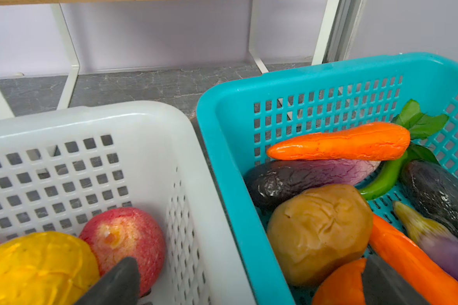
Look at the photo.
Q1. Answer false or true: in the wrist camera view, the gripper is to the right of the red apple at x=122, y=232.
A1. true

Q2. If the photo were rotated 360 degrees, which side would the red apple end up on, left or right?
A2. left

